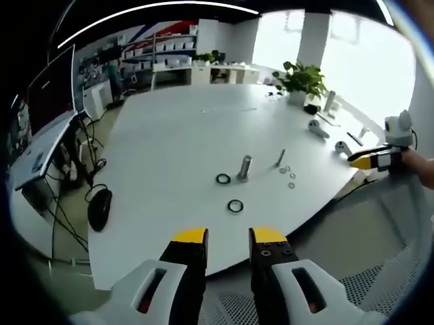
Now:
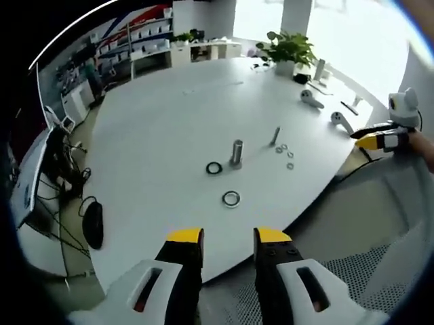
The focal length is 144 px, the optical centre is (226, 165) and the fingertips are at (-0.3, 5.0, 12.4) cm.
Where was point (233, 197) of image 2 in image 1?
[237, 205]
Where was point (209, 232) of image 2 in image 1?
[212, 233]
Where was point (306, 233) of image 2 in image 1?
[302, 245]
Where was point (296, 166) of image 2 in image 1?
[296, 186]
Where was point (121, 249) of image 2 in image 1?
[121, 237]
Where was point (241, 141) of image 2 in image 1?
[250, 157]
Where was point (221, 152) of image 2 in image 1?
[230, 166]
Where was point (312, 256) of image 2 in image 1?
[308, 257]
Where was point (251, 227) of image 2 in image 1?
[247, 228]
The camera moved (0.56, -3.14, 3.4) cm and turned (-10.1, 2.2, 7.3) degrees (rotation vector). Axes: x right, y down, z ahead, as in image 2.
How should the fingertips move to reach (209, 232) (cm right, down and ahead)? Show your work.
Same point in image 1: (212, 233)
Lens distortion: small
Without the rotation = (212, 233) rotated by (10.1, -2.2, -7.3) degrees = (214, 206)
Shift in y = 206 − 232 = -26 px
Pixels from centre = 206 − 165 = 41 px
Depth = (focal length × move down − pixels from centre × move ahead) / shift = (144 × (-3.14) − 41 × 3.4) / (-26) = (-452.16 − 139.4) / (-26) = -591.56 / (-26) = 22.8 cm
Right of the camera ≈ -3.0 cm
Down from the camera ≈ 11.6 cm
Offset = (right, down, depth) − fingertips = (-3.0, 11.6, 22.8) − (-0.3, 5.0, 12.4) = (-2.7, 6.6, 10.4) cm
Between the fingers? no
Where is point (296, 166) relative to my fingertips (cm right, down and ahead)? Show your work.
Same point in image 1: (296, 186)
Lens distortion: too large to triangulate
Depth by eye ≈ 32.1 cm
Right of the camera ≈ 16.8 cm
Down from the camera ≈ 0.3 cm
Offset = (right, down, depth) − fingertips = (16.8, 0.3, 32.1) − (-0.3, 5.0, 12.4) = (17.1, -4.7, 19.7) cm
Between the fingers? no
